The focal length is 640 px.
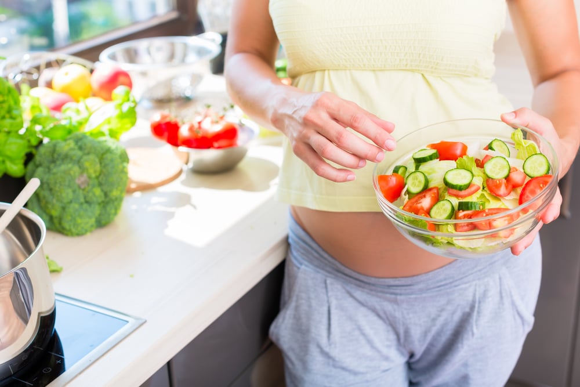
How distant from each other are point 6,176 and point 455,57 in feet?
2.79

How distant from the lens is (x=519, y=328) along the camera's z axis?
1.19 meters

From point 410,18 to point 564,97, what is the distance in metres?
0.30

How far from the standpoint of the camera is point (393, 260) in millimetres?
1087

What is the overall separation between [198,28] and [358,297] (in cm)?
157

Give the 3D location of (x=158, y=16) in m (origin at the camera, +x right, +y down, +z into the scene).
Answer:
(-0.47, -0.63, 2.29)

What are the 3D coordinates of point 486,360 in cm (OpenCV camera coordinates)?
(36, 31, 118)

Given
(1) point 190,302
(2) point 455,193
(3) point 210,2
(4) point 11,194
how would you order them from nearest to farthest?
1. (2) point 455,193
2. (1) point 190,302
3. (4) point 11,194
4. (3) point 210,2

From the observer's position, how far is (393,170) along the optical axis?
0.98m

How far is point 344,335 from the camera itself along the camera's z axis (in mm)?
1160

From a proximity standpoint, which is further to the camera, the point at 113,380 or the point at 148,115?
the point at 148,115

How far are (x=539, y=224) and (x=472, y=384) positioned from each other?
0.43m

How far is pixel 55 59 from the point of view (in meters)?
1.77

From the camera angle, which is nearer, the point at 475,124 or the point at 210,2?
the point at 475,124

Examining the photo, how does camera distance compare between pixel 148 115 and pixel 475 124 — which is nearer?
pixel 475 124

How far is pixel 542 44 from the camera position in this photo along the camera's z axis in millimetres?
1097

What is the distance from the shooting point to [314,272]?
45.9 inches

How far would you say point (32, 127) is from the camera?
1.23 m

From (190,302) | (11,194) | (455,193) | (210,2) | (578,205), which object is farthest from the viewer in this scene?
(210,2)

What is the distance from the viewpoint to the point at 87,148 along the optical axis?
1.21m

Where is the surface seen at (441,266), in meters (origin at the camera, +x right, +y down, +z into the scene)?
(0.26, 0.12, 1.10)

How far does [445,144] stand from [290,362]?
53 cm

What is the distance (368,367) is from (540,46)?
0.64 m
